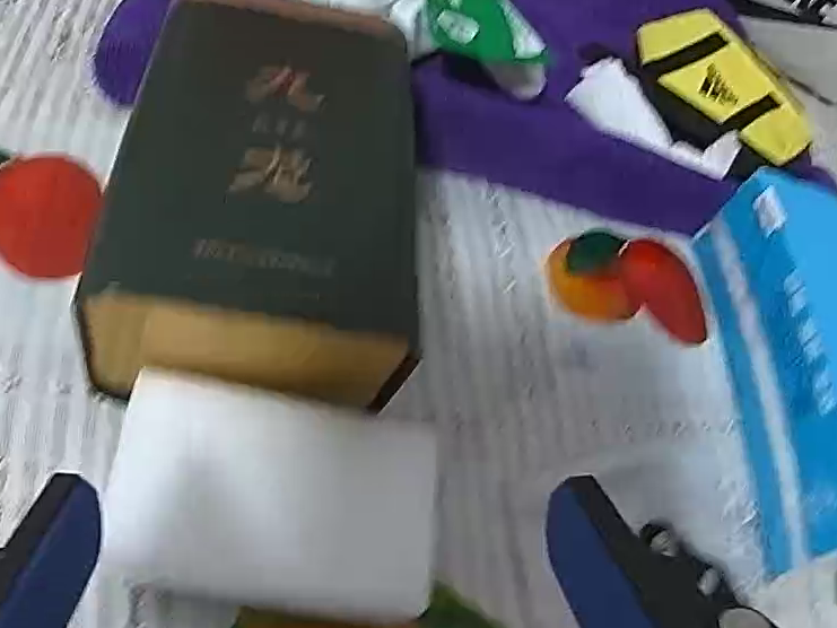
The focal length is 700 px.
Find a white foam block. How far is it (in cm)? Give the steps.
Pixel: (273, 494)
Edges: (110, 470), (436, 537)
Span in pixels = sqrt((436 - 110)^2 + (537 - 470)^2) = 333 px
Real span ≈ 8.1 cm
Distance from the camera = focal length * real span / span in pixels = 700 * 8.1 / 333 = 17.0 cm
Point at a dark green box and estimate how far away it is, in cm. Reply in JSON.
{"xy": [256, 217], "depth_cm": 15.9}
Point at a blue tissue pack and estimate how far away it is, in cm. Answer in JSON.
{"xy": [833, 364], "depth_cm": 19.8}
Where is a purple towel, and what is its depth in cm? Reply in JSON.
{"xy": [516, 149], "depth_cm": 25.8}
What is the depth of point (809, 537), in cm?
19.1
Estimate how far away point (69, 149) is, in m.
0.24
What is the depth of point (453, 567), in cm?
19.0
